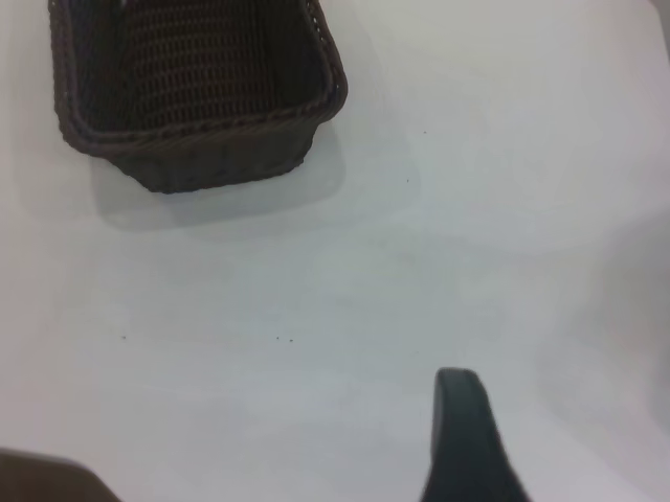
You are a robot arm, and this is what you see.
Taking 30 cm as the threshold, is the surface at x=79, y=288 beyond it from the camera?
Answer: Yes
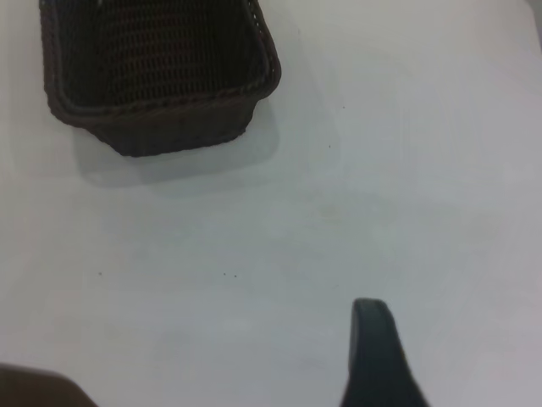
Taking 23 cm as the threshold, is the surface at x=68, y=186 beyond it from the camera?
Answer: Yes
